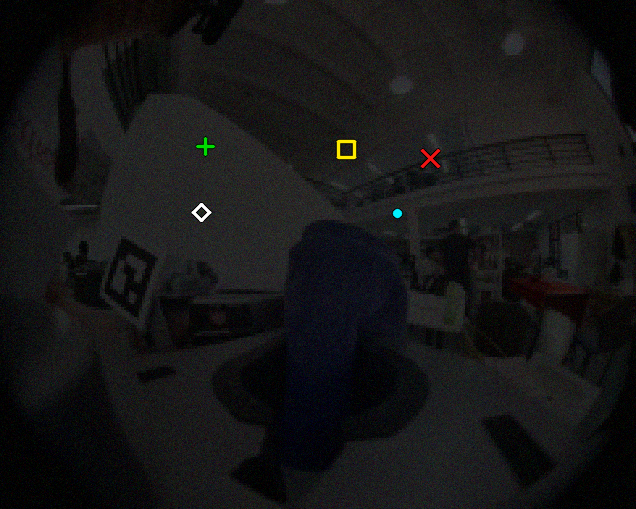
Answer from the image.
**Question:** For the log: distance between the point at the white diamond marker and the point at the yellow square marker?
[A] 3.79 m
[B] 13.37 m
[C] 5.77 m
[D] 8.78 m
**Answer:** C

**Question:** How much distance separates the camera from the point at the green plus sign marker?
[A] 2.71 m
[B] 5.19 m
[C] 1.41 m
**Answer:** C

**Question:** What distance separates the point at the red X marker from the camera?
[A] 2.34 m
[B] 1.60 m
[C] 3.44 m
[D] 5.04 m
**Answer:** D

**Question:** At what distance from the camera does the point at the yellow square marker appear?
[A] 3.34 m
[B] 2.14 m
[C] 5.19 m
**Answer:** C

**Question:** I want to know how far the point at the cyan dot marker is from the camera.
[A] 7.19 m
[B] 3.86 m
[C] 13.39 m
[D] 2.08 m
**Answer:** B

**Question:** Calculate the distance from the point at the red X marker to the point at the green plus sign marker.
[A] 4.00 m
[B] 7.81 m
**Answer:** B

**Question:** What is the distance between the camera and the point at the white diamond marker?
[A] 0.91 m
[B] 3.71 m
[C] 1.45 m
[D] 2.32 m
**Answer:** C

